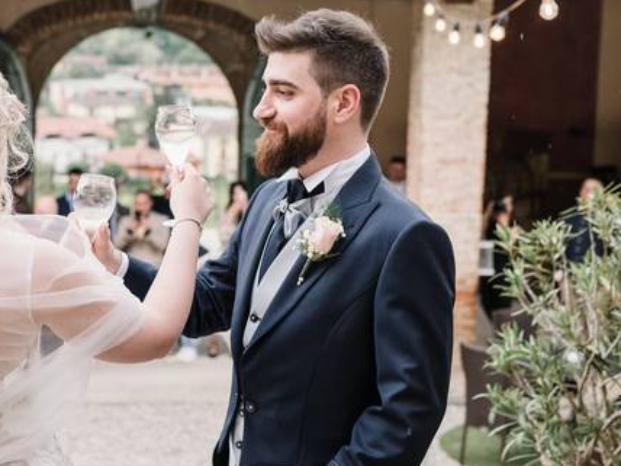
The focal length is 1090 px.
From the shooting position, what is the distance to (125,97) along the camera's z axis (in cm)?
1356

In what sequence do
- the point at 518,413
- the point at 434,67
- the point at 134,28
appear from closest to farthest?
the point at 518,413 → the point at 434,67 → the point at 134,28

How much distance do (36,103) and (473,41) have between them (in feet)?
17.5

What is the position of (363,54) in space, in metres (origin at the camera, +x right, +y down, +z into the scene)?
(0.10, -0.36, 2.21)

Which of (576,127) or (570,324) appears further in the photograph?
(576,127)

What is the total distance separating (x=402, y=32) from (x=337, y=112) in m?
10.8

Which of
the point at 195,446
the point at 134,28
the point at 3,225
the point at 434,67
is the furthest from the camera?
the point at 134,28

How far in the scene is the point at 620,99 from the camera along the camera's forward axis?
13698 millimetres

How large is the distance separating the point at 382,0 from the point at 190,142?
10.5 metres

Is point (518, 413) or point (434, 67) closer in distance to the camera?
point (518, 413)

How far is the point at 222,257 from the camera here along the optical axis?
2.68 metres

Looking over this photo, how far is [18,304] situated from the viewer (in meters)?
1.91

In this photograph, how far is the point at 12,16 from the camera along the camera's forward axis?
1180 cm

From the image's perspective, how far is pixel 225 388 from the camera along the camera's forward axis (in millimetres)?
8734

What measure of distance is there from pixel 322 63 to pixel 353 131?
18 cm

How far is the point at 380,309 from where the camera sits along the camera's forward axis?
2130 millimetres

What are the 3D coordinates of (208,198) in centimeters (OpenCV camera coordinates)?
(-22, -8, 235)

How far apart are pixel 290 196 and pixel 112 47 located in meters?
11.1

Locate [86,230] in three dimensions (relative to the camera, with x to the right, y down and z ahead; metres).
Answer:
(-0.48, -0.01, 2.29)

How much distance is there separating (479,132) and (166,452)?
4.32m

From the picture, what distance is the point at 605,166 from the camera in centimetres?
1361

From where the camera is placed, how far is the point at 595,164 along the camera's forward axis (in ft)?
45.1

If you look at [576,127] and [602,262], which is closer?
[602,262]
